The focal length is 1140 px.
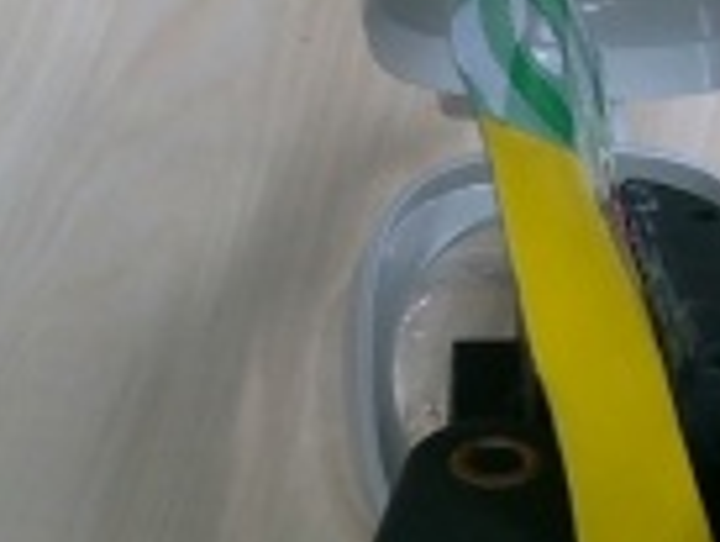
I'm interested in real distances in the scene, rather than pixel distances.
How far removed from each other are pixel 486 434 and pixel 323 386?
210mm

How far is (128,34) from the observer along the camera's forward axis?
0.298 metres

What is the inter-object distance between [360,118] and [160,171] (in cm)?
5.2

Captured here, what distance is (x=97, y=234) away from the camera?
0.952ft

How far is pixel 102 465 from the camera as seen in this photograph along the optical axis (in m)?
0.282

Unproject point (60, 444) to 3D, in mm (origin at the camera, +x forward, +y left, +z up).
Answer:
(282, 69, -40)

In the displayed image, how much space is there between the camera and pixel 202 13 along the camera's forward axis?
0.300 meters

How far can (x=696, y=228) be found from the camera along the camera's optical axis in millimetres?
107

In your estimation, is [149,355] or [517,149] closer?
[517,149]

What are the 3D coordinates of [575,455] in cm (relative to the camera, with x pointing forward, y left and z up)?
(7.3, -1.4, -1.2)

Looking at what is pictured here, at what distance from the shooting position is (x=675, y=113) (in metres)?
0.304

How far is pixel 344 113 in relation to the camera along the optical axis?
0.980 feet

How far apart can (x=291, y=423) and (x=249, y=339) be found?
0.023 metres

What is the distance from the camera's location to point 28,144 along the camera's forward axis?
0.960 ft

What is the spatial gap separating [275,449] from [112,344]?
0.047m

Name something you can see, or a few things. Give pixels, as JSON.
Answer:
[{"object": "small grey container", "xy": [444, 328]}]
